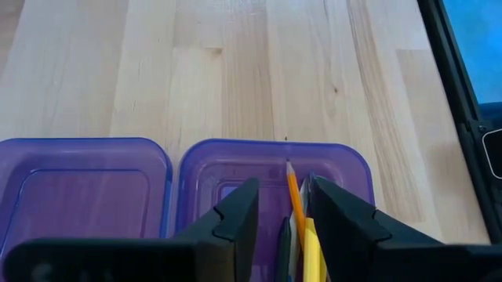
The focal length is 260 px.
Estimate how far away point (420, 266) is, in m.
0.04
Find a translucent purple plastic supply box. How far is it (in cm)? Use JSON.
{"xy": [86, 185], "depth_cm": 20.0}
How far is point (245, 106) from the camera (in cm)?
23.8
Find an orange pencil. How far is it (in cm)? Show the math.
Location: (290, 171)
Edges: (288, 161), (304, 238)
Size in the image = sqrt((304 - 288)^2 + (238 - 161)^2) = 79 px
Physical size: about 6.2 cm
Distance from the camera = focal length * physical size / size in the image = 260 * 6.2 / 79 = 20.4 cm
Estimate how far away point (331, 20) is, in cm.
28.4
